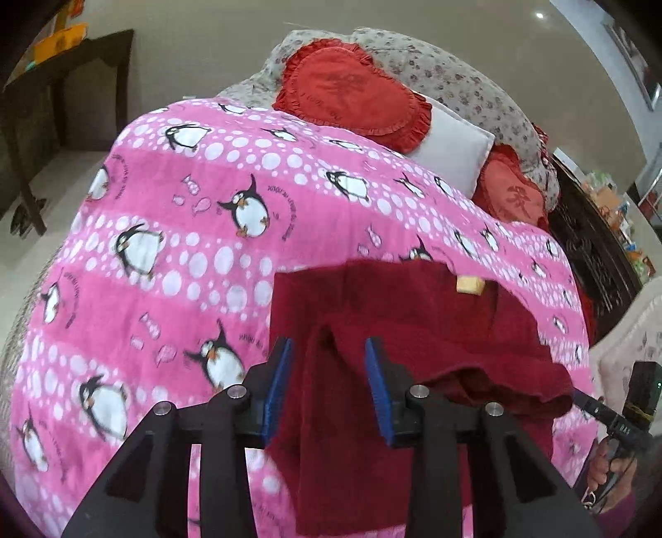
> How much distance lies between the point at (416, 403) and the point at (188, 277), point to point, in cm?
Roughly 19.7 cm.
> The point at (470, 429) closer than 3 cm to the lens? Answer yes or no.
No.
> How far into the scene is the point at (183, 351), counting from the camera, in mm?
Roughly 168 mm.
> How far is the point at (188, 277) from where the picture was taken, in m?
Roughly 0.193 m.
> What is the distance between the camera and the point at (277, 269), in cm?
Roughly 22.3 cm.
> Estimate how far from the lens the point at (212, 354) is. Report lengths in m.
Roughly 0.178 m.
